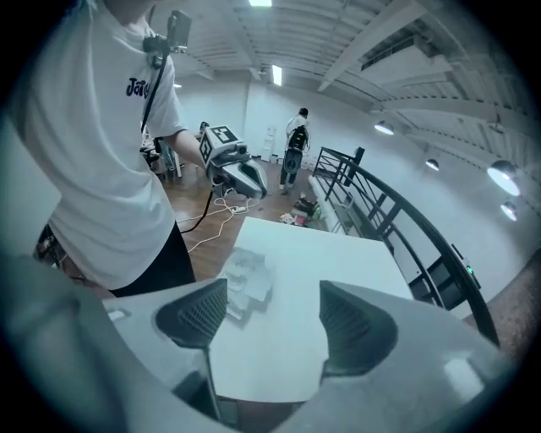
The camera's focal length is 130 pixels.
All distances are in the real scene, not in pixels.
how far between the spot at (x=246, y=286) and the spot at (x=265, y=238)
Roughly is fine. Don't use digits.
Answer:
twenty-four centimetres
how far between the spot at (x=268, y=143) and the spot at (x=289, y=116)
Roughly is fine. Don't use digits.
Answer:
one hundred fifteen centimetres
how far between the spot at (x=265, y=233) and the spot at (x=241, y=170)
Roughly is fine. Don't use digits.
Answer:
thirty-one centimetres
The spot at (x=289, y=116) closer than 700 centimetres to the lens? True or false?
Answer:
true
So which is further, the spot at (x=265, y=233) or the spot at (x=268, y=143)?
Answer:
the spot at (x=268, y=143)
is the spot at (x=246, y=286) nearer to camera compared to the spot at (x=249, y=147)
True or false?
Answer:
true
